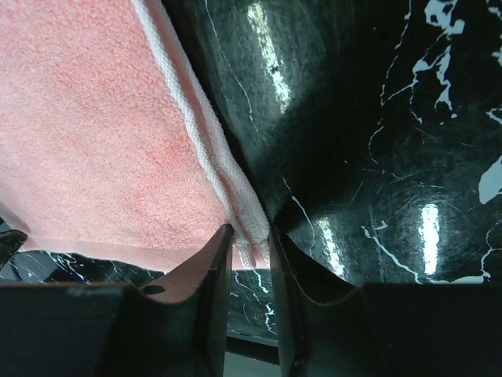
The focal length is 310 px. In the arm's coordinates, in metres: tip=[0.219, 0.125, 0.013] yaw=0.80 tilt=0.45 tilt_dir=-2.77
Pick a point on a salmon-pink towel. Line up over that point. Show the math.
Salmon-pink towel: at (119, 169)
Going straight down, the gripper lands at: (250, 231)
Offset right in the image ≈ -0.071 m
Offset up in the image ≈ 0.020 m
Image right, in the arm's axes = (cos(yaw), sin(yaw)) = (cos(0.80), sin(0.80)) = (0.697, 0.717)
Image up, in the arm's axes = (-sin(yaw), cos(yaw)) = (-0.717, 0.697)
Move = offset right · image right + offset up · image up = -0.071 · (0.697, 0.717) + 0.020 · (-0.717, 0.697) = (-0.064, -0.037) m
New position = tip + move = (0.219, 0.125) + (-0.064, -0.037) = (0.155, 0.088) m
Length of the move = √((-0.064)² + (-0.037)²) = 0.074 m
Already lined up (within 0.02 m)? 0.074 ≥ 0.02, so no
